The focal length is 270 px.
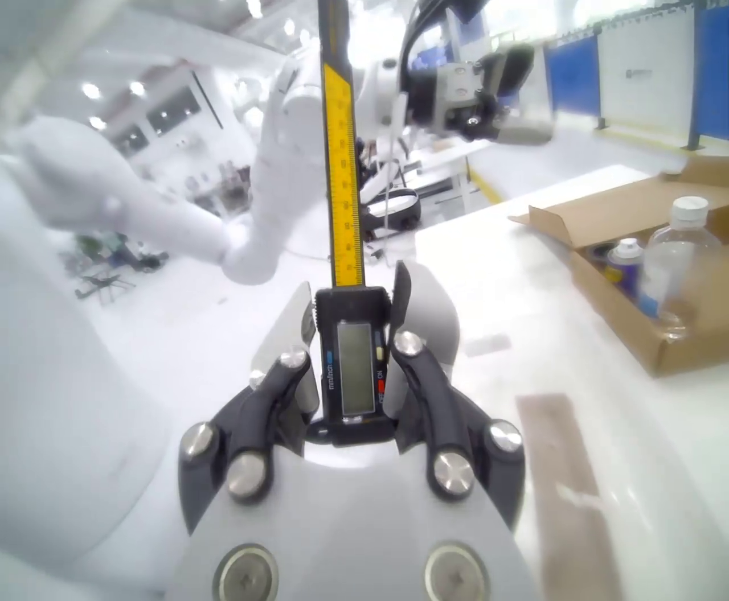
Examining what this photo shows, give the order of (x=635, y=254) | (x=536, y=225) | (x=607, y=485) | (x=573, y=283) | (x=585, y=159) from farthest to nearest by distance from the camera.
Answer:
(x=585, y=159) > (x=536, y=225) > (x=573, y=283) > (x=635, y=254) > (x=607, y=485)

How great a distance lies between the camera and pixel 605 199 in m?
0.562

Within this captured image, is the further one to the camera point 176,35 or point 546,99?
point 546,99

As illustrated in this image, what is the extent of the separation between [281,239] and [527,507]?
0.486 m

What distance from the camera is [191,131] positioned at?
447.8 cm

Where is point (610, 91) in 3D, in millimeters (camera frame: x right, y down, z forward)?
(3016, -2368, 2886)

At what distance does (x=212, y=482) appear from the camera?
0.062m

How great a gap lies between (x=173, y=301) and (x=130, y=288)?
1.372m

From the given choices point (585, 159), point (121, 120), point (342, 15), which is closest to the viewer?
point (342, 15)

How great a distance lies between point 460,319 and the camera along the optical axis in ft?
1.687

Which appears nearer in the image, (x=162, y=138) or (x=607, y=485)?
(x=607, y=485)

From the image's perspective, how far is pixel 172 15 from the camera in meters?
3.458

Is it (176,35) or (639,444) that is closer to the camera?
(639,444)

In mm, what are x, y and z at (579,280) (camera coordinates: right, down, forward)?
(370, -20, 433)

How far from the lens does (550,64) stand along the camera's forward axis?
3773 millimetres

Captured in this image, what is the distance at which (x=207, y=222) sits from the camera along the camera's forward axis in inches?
18.48

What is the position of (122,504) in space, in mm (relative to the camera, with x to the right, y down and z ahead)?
(-248, 227, 274)

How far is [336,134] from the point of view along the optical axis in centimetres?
12.4

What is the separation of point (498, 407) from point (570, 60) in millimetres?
5166

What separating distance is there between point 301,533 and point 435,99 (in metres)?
0.346

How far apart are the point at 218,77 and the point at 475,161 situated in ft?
13.999

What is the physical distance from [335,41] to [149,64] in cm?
576.3

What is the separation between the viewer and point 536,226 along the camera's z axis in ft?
1.884
